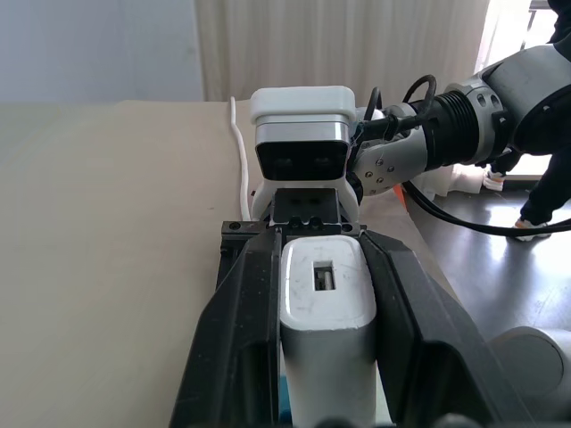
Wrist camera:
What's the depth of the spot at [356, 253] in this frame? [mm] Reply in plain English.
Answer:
Relative to the camera, the spot at [356, 253] sits at a depth of 88 millimetres.
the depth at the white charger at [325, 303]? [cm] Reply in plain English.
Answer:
The white charger at [325, 303] lies at roughly 7.5 centimetres from the camera.
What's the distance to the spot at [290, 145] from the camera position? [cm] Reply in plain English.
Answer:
The depth of the spot at [290, 145] is 14.8 centimetres.
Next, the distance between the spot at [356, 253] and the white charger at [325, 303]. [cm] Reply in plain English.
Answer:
The actual distance between the spot at [356, 253] and the white charger at [325, 303] is close to 1.8 centimetres.
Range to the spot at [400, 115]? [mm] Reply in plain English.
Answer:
The z-distance from the camera to the spot at [400, 115] is 255 millimetres.
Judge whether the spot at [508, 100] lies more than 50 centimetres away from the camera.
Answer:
No
